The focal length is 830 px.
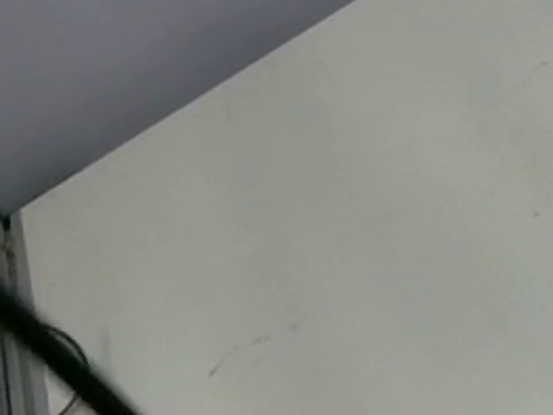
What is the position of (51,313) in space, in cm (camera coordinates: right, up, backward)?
(-16.0, -7.6, -59.6)

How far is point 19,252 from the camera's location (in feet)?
2.167

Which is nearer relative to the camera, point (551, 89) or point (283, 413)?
point (283, 413)

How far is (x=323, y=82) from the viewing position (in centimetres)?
62.2

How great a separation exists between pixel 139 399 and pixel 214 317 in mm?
68

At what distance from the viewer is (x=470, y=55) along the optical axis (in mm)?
568

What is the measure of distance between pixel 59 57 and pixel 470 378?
0.431 m

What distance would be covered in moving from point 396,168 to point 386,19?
6.12 inches

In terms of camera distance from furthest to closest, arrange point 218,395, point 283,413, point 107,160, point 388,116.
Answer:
point 107,160
point 388,116
point 218,395
point 283,413

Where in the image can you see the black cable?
[82,386]

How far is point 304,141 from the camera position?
0.589 m

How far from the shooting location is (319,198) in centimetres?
54.6

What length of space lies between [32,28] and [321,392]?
0.380 meters

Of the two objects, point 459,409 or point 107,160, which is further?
point 107,160

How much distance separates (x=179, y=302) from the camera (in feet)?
1.778

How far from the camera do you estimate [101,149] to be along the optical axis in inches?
29.05

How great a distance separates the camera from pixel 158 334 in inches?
20.95

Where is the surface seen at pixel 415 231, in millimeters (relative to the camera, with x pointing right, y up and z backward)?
(83, -15, -489)
